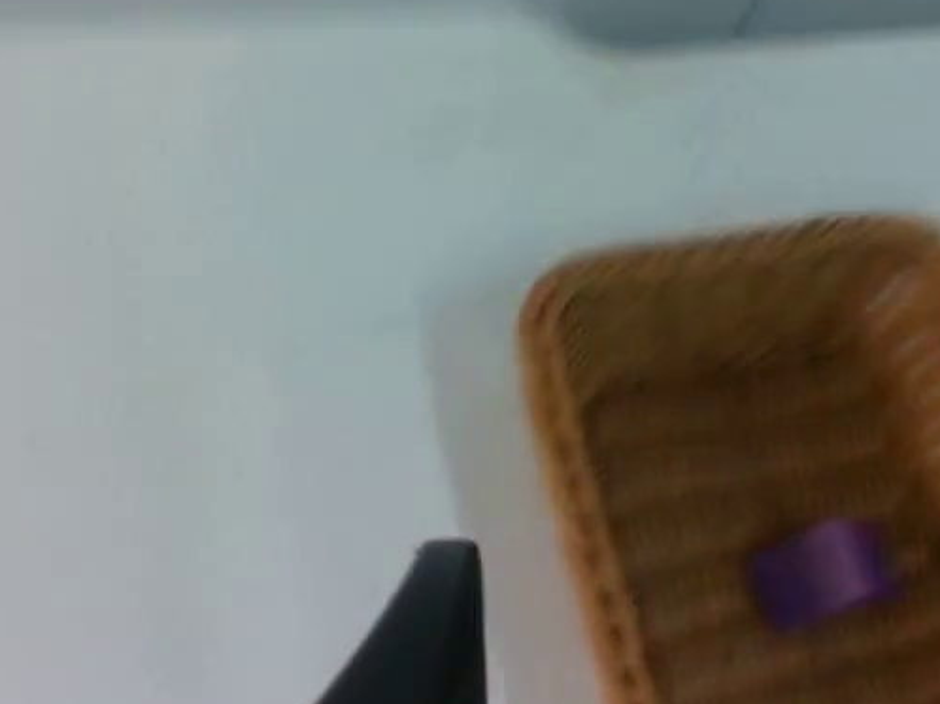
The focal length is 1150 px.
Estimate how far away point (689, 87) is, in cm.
56.6
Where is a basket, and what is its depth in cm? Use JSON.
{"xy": [786, 465], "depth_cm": 48.3}
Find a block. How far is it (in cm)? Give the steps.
Pixel: (820, 572)
Edge pixels: (757, 596), (884, 547)
Apparent size = sqrt((884 - 757)^2 + (596 - 547)^2) = 136 px
True size ≈ 5.4 cm
Distance = focal length * true size / apparent size = 1150 * 5.4 / 136 = 45.7 cm
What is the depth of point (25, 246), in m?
0.464
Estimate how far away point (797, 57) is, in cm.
58.8
